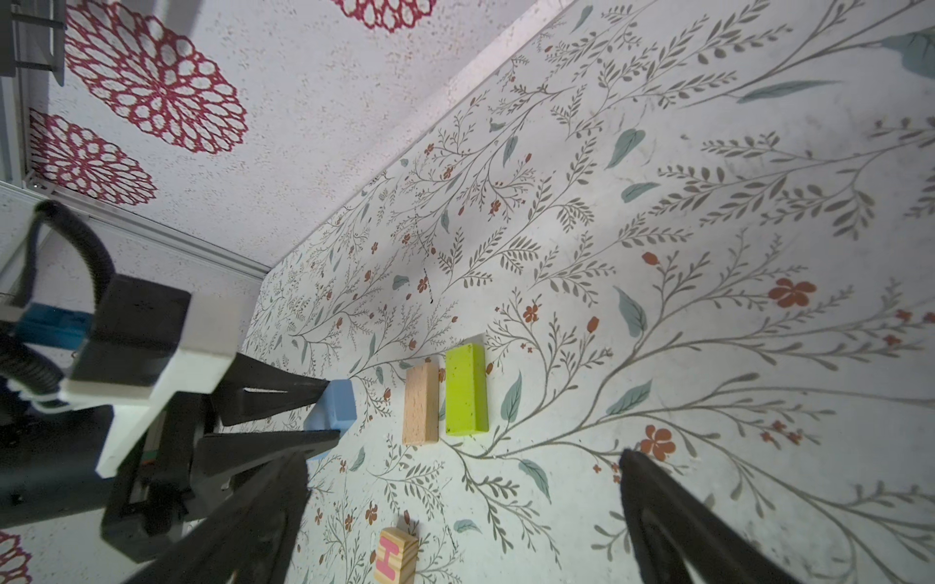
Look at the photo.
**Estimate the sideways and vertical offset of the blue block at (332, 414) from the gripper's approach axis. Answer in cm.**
8.6 cm left / 8.3 cm down.

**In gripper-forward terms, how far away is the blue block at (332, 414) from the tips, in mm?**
97 mm.

